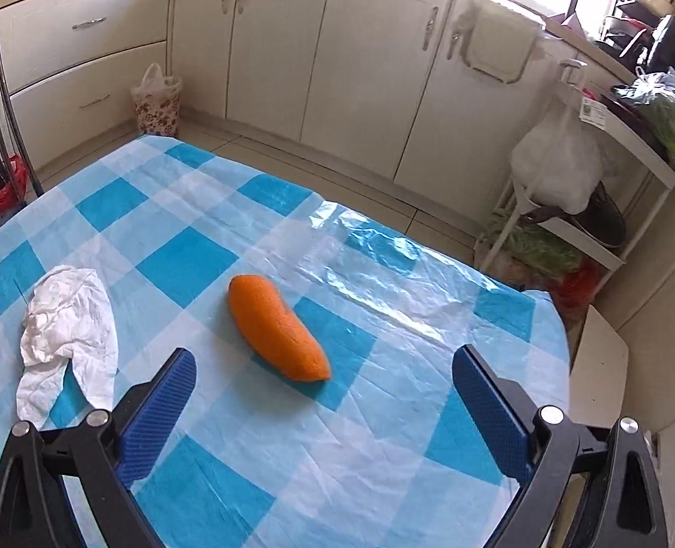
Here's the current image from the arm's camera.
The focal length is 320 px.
Question: I'd like the distance from the camera to point <418, 371>. Answer in centimetres. Return JSON.
Answer: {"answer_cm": 18.4}

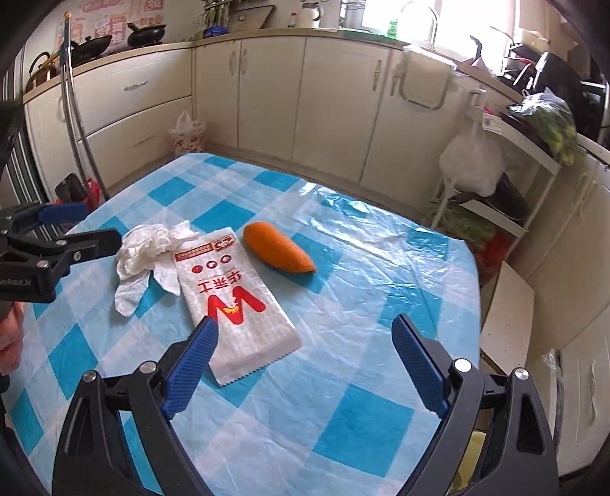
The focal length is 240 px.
Question: I'd like the distance from the camera to point <318, 136>. Answer in centimetres. Return JSON.
Answer: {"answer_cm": 99.3}

